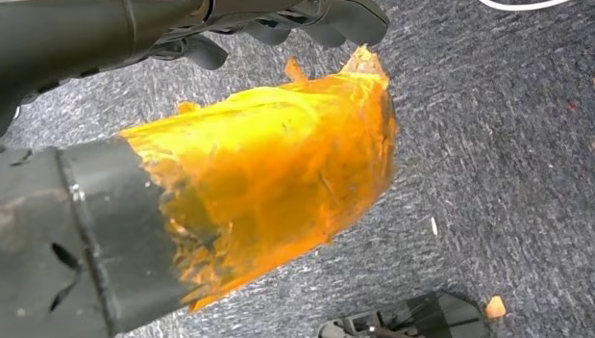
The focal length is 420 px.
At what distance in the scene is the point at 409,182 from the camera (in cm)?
66.2

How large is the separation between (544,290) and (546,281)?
12mm

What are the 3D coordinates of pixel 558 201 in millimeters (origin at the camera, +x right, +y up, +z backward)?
(348, -43, -575)

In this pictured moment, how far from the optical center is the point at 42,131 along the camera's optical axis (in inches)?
42.89

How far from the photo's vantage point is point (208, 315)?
808 millimetres

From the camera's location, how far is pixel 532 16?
0.604 metres

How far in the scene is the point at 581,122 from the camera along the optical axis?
0.571 m

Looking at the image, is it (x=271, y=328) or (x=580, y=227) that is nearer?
(x=580, y=227)

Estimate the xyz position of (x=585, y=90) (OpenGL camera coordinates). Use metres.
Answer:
(0.385, 0.106, -0.572)

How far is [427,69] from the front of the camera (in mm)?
660

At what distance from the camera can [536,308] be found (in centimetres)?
57.8

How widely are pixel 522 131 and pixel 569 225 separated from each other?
0.138 metres

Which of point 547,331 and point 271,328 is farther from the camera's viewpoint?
point 271,328

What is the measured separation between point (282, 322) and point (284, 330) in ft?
0.048

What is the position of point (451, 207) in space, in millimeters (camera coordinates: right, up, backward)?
(227, -56, -632)

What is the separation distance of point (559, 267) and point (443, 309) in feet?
0.526

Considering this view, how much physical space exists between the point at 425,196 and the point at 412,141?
89mm

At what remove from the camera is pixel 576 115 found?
0.574 metres

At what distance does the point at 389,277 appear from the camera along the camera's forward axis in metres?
0.667

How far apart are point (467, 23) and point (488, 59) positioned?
0.215ft
